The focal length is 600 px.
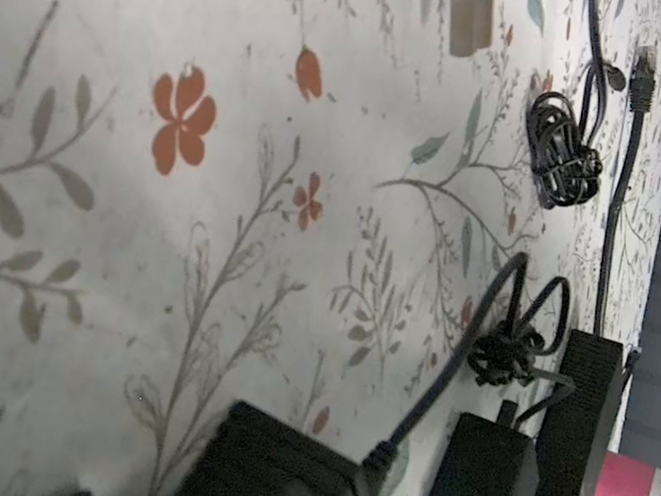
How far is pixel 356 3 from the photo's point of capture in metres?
0.141

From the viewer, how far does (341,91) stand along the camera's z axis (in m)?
0.142

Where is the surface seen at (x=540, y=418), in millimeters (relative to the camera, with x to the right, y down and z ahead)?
(114, 90, 406)

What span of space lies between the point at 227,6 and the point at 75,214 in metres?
0.045

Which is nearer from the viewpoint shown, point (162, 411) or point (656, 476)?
point (162, 411)

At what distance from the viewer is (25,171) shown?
0.074 meters

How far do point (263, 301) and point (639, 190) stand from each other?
1.877 ft

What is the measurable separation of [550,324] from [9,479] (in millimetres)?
348

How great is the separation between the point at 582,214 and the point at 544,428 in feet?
0.402

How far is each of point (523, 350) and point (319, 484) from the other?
0.195 m

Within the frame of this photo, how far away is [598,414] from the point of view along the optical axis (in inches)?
16.22

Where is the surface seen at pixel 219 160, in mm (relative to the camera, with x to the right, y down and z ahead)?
(-21, -15, 109)

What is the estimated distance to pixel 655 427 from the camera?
2.764ft

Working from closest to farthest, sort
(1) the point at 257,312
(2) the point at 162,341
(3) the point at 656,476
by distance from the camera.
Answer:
(2) the point at 162,341 < (1) the point at 257,312 < (3) the point at 656,476

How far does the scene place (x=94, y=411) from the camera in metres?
0.093

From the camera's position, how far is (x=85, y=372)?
90 mm

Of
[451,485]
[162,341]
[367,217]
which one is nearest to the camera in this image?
[162,341]

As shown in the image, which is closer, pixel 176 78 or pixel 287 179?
pixel 176 78

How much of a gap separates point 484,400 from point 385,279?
0.446 feet

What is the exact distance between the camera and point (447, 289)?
9.02 inches

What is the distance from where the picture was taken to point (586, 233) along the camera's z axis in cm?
43.7

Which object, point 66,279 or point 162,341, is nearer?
point 66,279

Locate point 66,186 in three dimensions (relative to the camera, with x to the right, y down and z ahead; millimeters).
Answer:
(-38, -8, 80)
